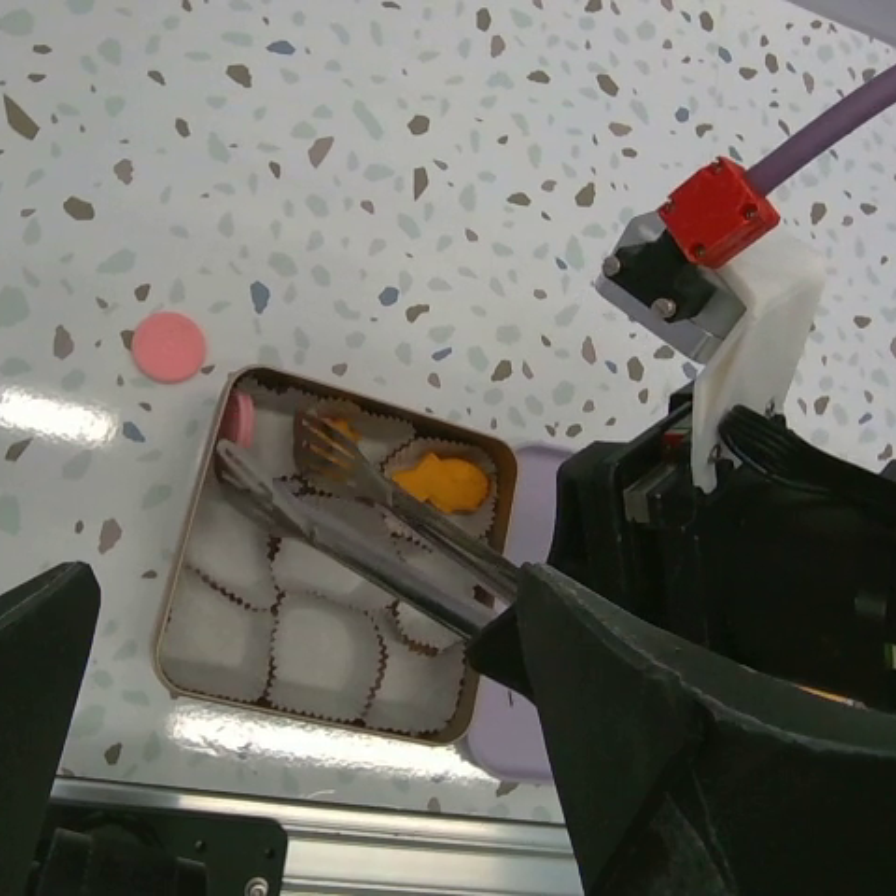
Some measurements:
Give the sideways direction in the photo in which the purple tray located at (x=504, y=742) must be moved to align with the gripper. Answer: Left
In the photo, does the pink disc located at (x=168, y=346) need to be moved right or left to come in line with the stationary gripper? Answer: Right
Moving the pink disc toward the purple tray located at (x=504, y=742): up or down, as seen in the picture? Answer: Down
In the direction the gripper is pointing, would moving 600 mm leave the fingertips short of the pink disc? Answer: No
